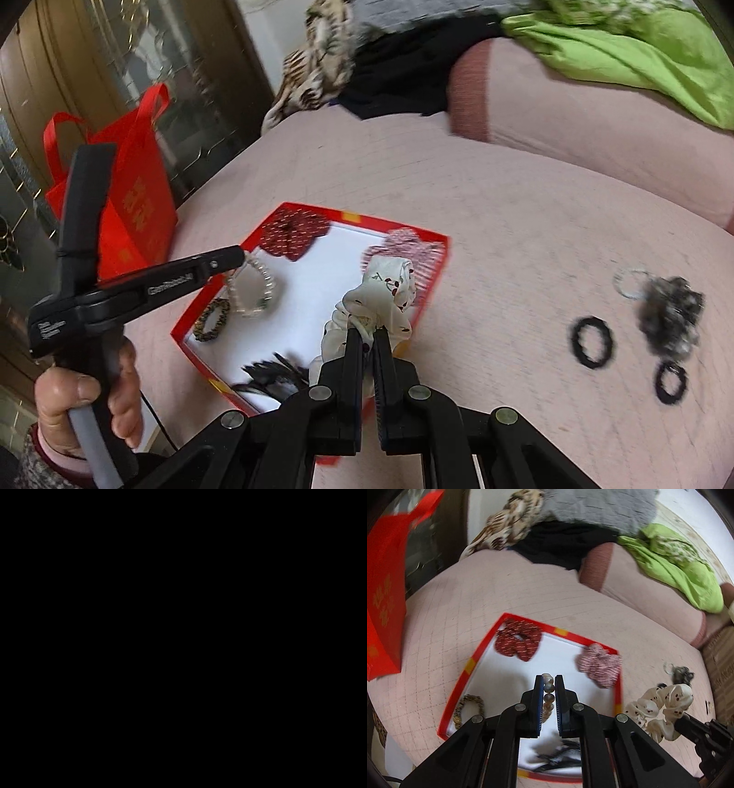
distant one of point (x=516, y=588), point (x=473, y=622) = point (x=516, y=588)
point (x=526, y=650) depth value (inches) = 9
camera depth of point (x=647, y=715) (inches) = 5
